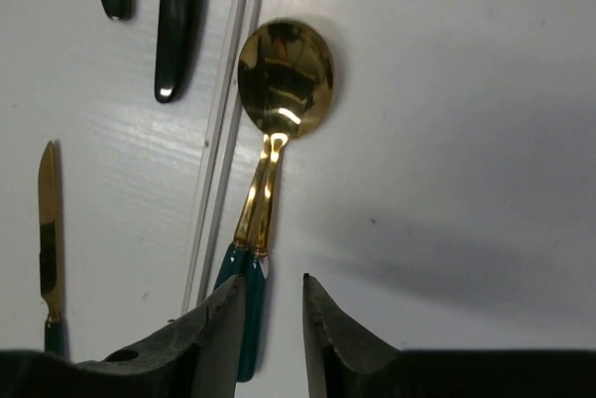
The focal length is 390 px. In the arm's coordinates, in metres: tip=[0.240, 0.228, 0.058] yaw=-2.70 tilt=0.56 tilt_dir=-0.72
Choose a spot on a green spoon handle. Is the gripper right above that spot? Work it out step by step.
Green spoon handle: pixel (255, 272)
Spot straight below the gripper: (299, 241)
Gap right in the image: about -0.021 m
Gap up in the image: about -0.017 m
Image right, in the arm's axes = (cos(yaw), sin(yaw)) = (cos(-2.70), sin(-2.70)) = (-0.904, -0.427)
Image up, in the arm's axes = (-sin(yaw), cos(yaw)) = (0.427, -0.904)
Move = gap right * image right + gap up * image up = -0.021 * (-0.904, -0.427) + (-0.017) * (0.427, -0.904) = (0.012, 0.024) m
Goal = tip + move = (0.240, 0.228) + (0.012, 0.024) = (0.252, 0.252) m
Length of the move = sqrt(0.012^2 + 0.024^2) = 0.027 m
Lined up (within 0.02 m)? 0.027 >= 0.02, so no
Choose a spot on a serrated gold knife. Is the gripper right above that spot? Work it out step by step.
Serrated gold knife: pixel (51, 213)
Spot straight below the gripper: (299, 241)
Gap right in the image: about -0.142 m
Gap up in the image: about 0.005 m
Image right, in the arm's axes = (cos(yaw), sin(yaw)) = (cos(-2.70), sin(-2.70)) = (-0.904, -0.427)
Image up, in the arm's axes = (-sin(yaw), cos(yaw)) = (0.427, -0.904)
Move = gap right * image right + gap up * image up = -0.142 * (-0.904, -0.427) + 0.005 * (0.427, -0.904) = (0.131, 0.056) m
Goal = tip + move = (0.240, 0.228) + (0.131, 0.056) = (0.371, 0.284) m
Length of the move = sqrt(0.131^2 + 0.056^2) = 0.142 m
Lined up (within 0.02 m)? 0.142 >= 0.02, so no
